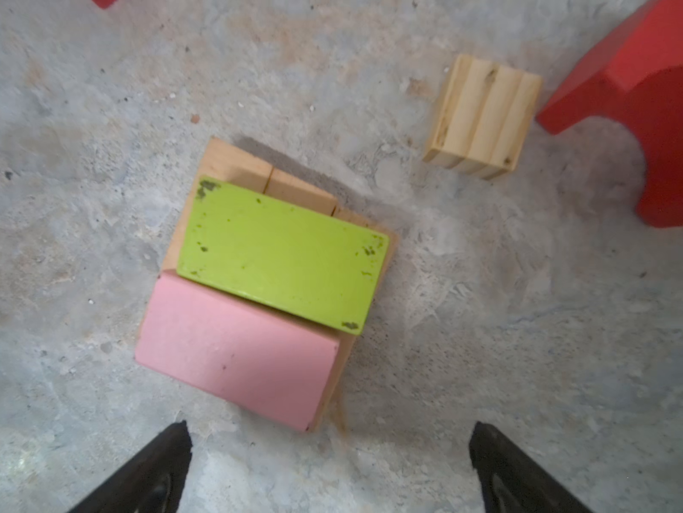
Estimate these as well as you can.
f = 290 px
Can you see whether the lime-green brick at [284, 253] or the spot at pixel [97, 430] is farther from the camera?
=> The farther one is the spot at pixel [97, 430].
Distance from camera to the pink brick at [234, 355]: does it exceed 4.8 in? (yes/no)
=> no
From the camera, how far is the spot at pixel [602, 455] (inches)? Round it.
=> About 5 in from the camera.
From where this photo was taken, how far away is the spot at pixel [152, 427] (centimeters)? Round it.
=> Around 12 cm.
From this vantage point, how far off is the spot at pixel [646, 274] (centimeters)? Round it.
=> It's roughly 12 cm from the lens.
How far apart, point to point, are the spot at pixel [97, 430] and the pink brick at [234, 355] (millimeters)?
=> Around 89 mm, point to point.
